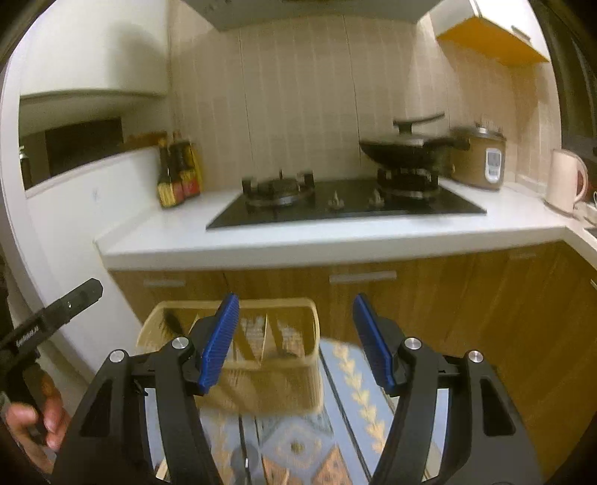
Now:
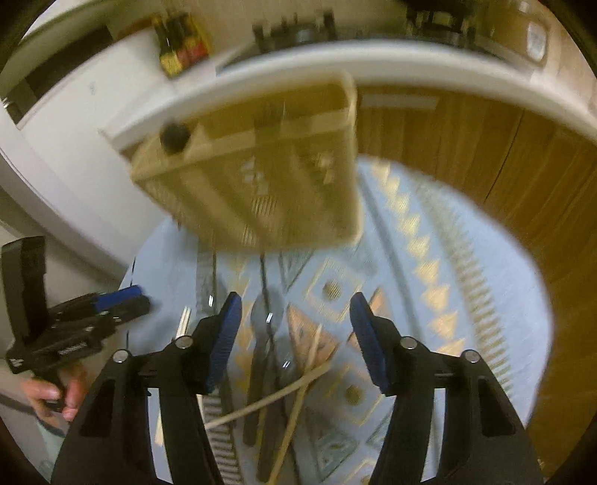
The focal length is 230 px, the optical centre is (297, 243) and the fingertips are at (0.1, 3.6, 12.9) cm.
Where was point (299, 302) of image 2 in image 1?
[271, 453]
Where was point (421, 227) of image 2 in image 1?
[371, 397]
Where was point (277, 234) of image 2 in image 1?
[253, 406]
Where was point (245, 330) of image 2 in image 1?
[226, 469]
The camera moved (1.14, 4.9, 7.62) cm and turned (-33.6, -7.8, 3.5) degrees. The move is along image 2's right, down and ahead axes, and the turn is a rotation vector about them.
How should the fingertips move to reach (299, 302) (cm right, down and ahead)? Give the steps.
Same point in image 1: (271, 453)
Lens distortion: too large to triangulate
Depth ≈ 21.4 cm
Right of the camera = (x − centre x) × depth / focal length = (299 − 297) × 21.4 / 230 = 0.2 cm
Down from the camera = (y − centre y) × depth / focal length = (302 − 243) × 21.4 / 230 = 5.5 cm
Offset = (right, down, depth) − fingertips = (0.2, 5.5, 21.4) − (0.1, 3.6, 12.9) = (0.1, 1.9, 8.5) cm
Is that point where the fingertips would close? no
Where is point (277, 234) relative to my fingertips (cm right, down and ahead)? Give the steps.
Same point in image 1: (253, 406)
Lens distortion: too large to triangulate
Depth ≈ 22.1 cm
Right of the camera = (x − centre x) × depth / focal length = (277 − 297) × 22.1 / 230 = -1.9 cm
Down from the camera = (y − centre y) × depth / focal length = (234 − 243) × 22.1 / 230 = -0.9 cm
Offset = (right, down, depth) − fingertips = (-1.9, -0.9, 22.1) − (0.1, 3.6, 12.9) = (-2.0, -4.5, 9.2) cm
Is that point where the fingertips would close? no
